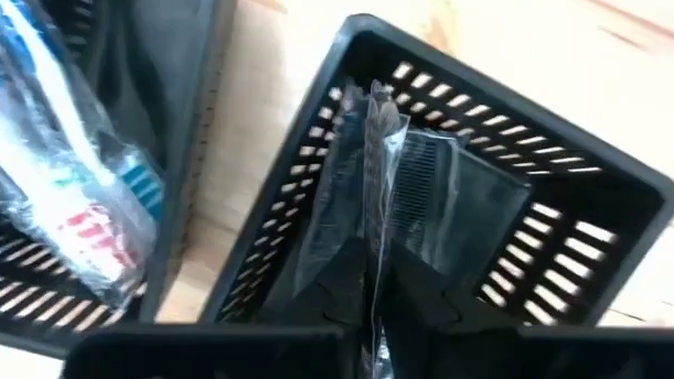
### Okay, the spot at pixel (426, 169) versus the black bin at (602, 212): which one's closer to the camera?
The black bin at (602, 212).

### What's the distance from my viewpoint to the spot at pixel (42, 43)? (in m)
0.113 meters.

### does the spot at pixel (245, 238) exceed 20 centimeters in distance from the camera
No.

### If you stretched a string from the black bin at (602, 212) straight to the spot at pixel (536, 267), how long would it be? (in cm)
3.1 centimeters.

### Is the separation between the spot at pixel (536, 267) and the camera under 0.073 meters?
No.

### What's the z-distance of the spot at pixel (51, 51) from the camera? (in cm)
11.6 centimeters.

